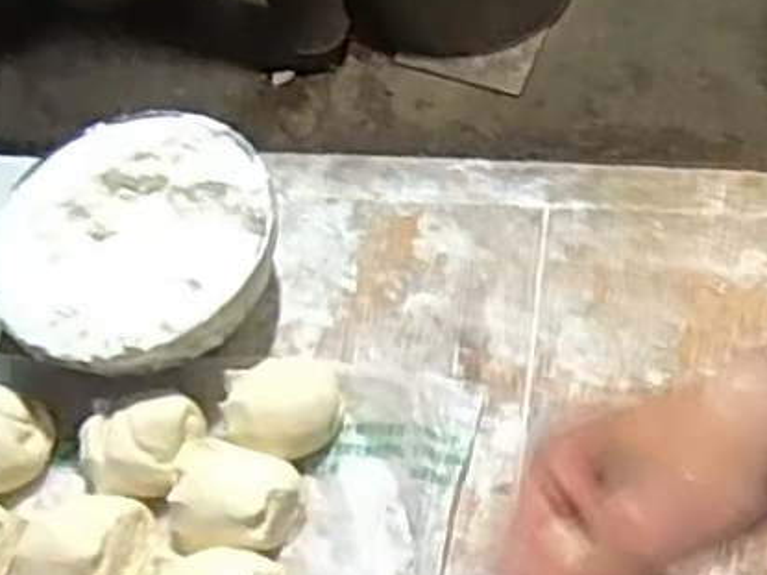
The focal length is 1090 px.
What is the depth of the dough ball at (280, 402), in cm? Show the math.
Edges: (219, 406), (343, 406)
Physical span ≈ 6.2 cm
Span in the image = 343 - 219 = 124 px
Depth = focal length · physical span / span in the image = 1090 · 6.2 / 124 = 54.5 cm
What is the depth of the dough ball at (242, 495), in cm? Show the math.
Edges: (167, 497), (301, 497)
Physical span ≈ 6.4 cm
Span in the image = 301 - 167 = 134 px
Depth = focal length · physical span / span in the image = 1090 · 6.4 / 134 = 52.1 cm
